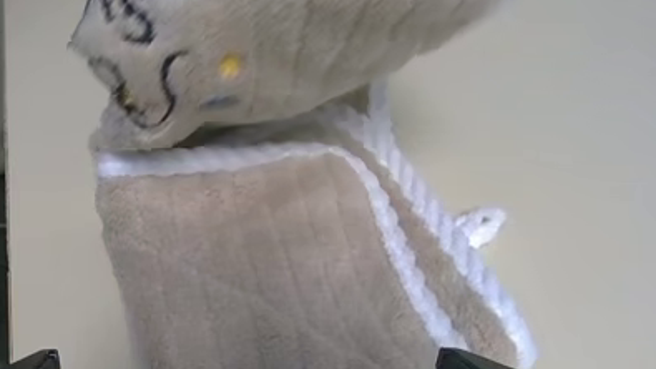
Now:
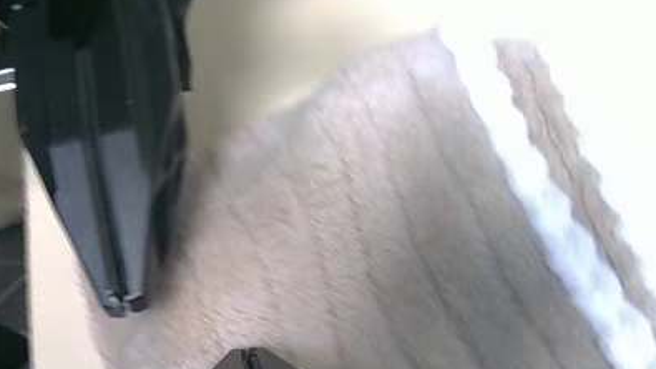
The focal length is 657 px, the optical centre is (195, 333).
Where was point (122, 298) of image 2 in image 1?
moved
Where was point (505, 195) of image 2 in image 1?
[345, 174]
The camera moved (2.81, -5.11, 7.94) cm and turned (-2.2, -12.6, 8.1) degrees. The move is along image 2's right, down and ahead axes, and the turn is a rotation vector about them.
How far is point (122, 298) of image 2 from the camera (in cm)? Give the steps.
Same point in image 1: it moved, so can't triangulate
Estimated depth ≈ 17.2 cm
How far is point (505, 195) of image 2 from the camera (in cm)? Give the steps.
Same point in image 1: (345, 174)
Lens distortion: small
Without the rotation = (345, 174) rotated by (2.2, 12.6, -8.1) degrees = (481, 102)
Shift in y = 102 - 195 = -93 px
Pixels from centre = 102 - 333 = -231 px
Depth = (focal length * move down - pixels from centre * move ahead) / shift = (657 * (-5.11) - (-231) * 7.94) / (-93) = (-3357.27 - (-1834.14)) / (-93) = -1523.13 / (-93) = 16.4 cm
